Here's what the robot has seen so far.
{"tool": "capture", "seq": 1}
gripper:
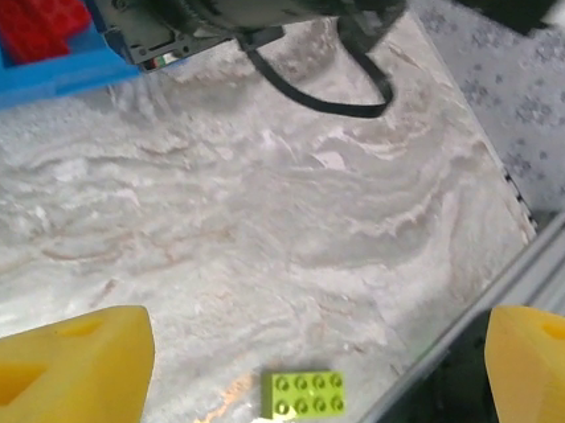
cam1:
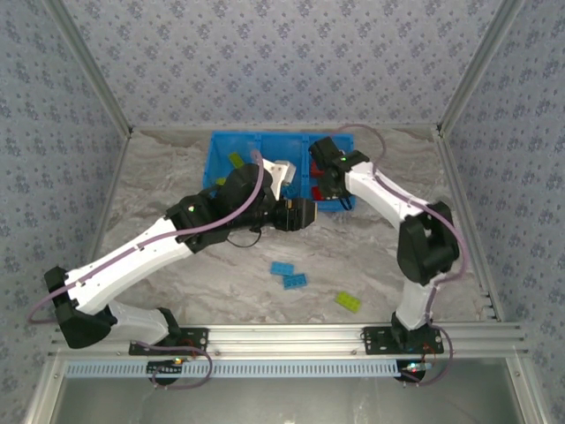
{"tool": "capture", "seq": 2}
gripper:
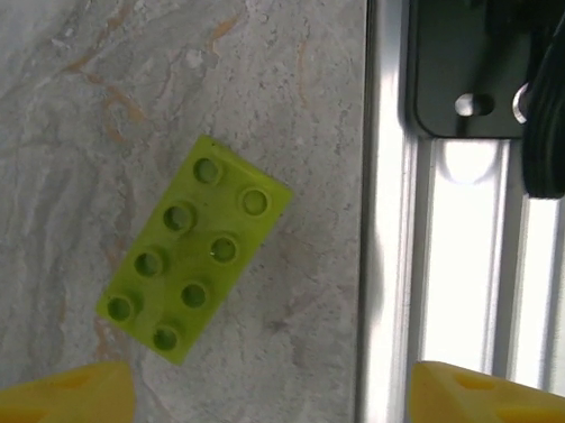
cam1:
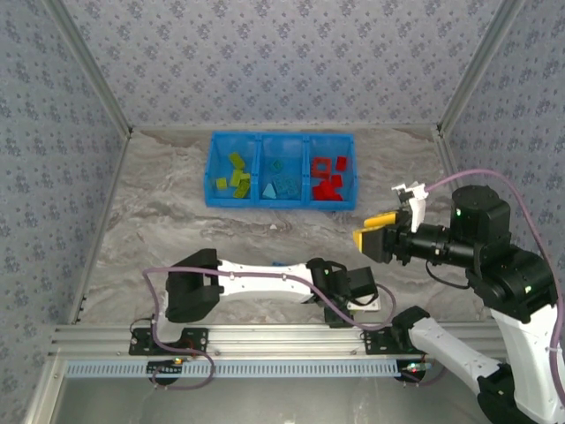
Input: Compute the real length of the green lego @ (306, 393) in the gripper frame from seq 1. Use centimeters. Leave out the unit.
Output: 6.7
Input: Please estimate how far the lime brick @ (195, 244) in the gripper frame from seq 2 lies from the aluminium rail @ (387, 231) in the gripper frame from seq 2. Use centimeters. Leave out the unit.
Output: 6.3
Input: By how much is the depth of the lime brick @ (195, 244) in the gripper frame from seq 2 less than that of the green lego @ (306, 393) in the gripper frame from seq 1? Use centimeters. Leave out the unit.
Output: 26.5
